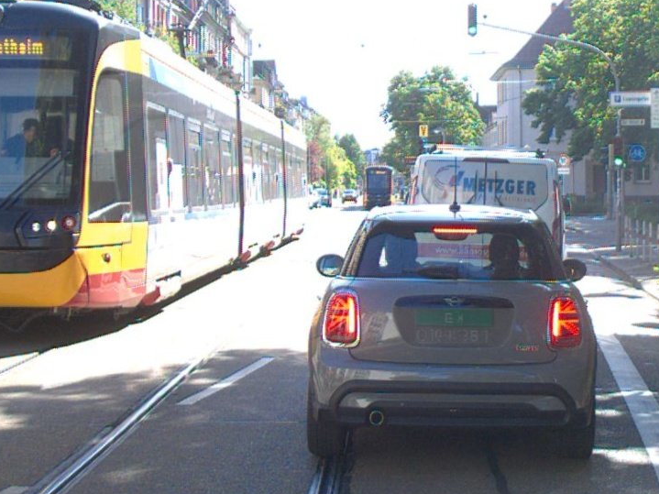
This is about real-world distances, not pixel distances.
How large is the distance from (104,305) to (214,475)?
28.8 ft

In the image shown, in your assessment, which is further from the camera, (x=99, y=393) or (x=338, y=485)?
(x=99, y=393)

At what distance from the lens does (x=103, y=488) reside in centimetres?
789

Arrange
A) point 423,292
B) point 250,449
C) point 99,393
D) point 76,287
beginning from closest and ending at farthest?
1. point 423,292
2. point 250,449
3. point 99,393
4. point 76,287

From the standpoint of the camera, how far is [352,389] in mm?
8315

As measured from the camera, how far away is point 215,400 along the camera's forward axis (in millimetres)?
11115

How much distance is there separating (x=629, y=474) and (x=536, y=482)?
648 millimetres

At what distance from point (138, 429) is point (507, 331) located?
9.48 ft

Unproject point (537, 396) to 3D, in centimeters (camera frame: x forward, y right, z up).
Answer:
(819, 116, -80)

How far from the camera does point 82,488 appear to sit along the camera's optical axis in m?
8.04

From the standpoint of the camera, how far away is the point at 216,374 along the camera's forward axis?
12765 millimetres

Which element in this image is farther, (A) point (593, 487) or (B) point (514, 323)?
(B) point (514, 323)

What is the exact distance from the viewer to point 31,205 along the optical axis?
1570 cm

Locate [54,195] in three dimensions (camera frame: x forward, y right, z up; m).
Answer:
(15.84, -2.86, 0.52)

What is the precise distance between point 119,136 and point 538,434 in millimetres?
8907

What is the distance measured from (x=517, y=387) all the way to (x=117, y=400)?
13.2 feet

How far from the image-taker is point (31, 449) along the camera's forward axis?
30.1 feet

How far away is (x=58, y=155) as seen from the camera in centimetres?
1693

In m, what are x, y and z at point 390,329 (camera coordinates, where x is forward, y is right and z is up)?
(8.34, 0.35, -0.44)

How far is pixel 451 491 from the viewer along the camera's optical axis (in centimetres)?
785

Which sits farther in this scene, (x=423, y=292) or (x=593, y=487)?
(x=423, y=292)

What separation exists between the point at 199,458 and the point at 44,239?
7.24 meters

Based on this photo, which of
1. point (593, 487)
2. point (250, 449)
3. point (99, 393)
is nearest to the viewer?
point (593, 487)
